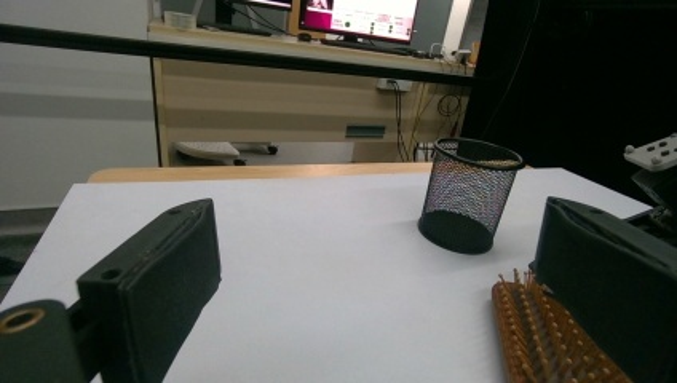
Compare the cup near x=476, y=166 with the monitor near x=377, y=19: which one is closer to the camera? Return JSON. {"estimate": "cup"}
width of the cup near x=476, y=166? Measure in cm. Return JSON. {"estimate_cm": 7.4}
